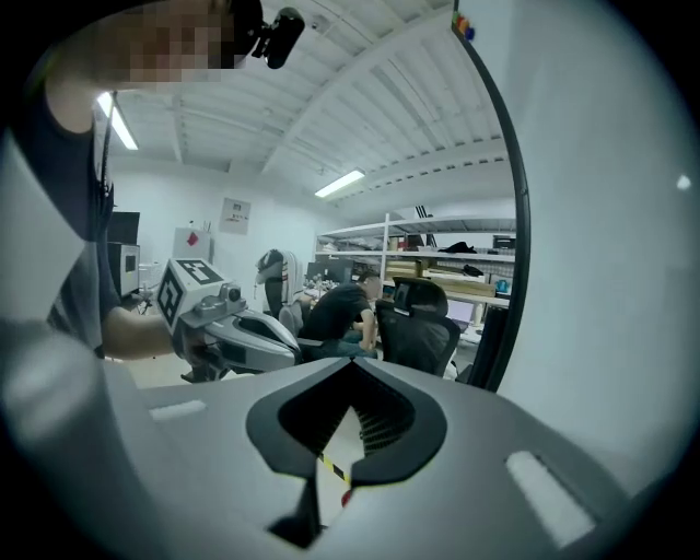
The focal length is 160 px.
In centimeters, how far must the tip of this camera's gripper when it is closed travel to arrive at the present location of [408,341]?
80.5

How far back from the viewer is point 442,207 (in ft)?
12.094

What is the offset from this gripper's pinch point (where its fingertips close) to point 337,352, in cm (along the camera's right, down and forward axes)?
(-9.0, 46.9, 101.7)

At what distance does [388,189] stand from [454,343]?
2.989 metres

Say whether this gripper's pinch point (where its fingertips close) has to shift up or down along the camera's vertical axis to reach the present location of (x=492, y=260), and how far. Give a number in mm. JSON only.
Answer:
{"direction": "up", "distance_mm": 234}

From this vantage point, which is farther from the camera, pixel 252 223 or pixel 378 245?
pixel 378 245

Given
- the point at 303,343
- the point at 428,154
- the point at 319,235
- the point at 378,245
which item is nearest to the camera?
the point at 303,343

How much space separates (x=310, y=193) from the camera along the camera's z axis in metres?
3.295

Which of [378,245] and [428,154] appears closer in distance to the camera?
[428,154]

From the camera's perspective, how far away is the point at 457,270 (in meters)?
1.636

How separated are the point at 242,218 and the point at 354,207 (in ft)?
7.504

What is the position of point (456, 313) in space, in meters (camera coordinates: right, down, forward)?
(1.067, 0.342, 1.496)

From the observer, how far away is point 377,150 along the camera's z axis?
1968 millimetres

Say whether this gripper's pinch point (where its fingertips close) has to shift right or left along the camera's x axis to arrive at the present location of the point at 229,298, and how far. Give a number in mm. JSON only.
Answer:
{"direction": "left", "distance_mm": 142}

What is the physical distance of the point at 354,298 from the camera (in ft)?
3.932

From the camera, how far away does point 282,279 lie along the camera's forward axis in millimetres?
1199

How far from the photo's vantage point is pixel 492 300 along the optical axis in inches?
49.92

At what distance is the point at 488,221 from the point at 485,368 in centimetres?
193.7

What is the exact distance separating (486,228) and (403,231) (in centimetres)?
115.6

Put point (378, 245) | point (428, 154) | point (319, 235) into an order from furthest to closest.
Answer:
point (378, 245) > point (319, 235) > point (428, 154)

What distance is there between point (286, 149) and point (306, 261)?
2.169 meters

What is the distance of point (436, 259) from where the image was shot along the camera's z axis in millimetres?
2007

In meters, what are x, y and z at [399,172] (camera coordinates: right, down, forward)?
(0.741, -1.634, 2.214)

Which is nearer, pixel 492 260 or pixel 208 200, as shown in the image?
pixel 492 260

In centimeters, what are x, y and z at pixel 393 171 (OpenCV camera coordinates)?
(65.9, -169.8, 228.6)

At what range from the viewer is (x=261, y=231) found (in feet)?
8.848

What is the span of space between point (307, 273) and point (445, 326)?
9.119ft
